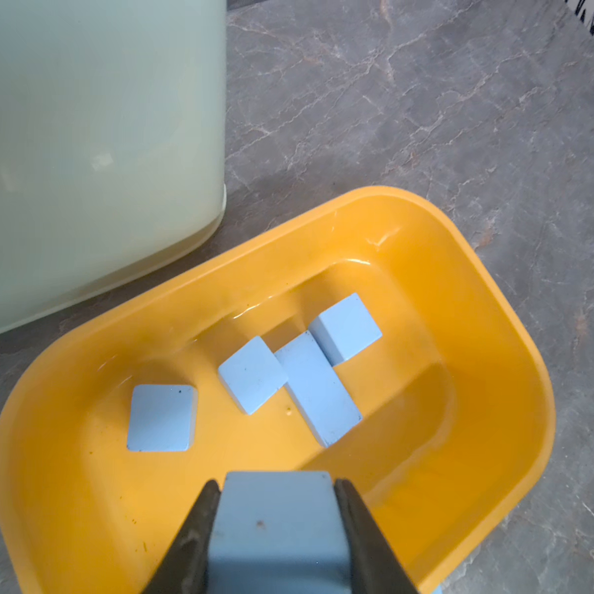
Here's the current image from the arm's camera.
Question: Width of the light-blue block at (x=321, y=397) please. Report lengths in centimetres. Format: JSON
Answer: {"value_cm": 3.0}

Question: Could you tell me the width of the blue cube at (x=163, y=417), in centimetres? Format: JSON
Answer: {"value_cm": 3.2}

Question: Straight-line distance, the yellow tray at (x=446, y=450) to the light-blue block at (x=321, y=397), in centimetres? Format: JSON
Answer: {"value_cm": 8.7}

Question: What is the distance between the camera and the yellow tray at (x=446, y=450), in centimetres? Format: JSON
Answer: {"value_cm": 20.8}

